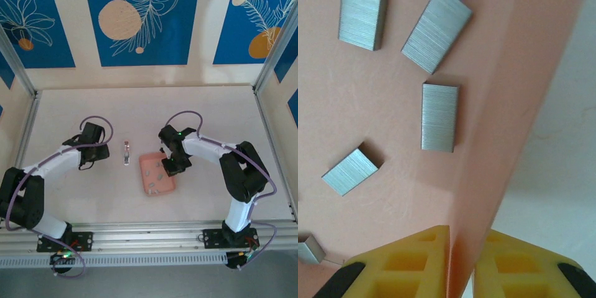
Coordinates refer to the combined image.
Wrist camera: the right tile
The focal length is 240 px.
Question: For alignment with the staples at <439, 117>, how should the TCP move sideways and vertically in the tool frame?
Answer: Left: 0.8 centimetres and up: 4.3 centimetres

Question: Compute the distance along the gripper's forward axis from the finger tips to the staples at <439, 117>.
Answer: Around 1.4 centimetres

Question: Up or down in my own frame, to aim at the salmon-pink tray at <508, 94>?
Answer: Up

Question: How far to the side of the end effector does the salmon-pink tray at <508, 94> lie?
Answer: Right: 1.3 centimetres

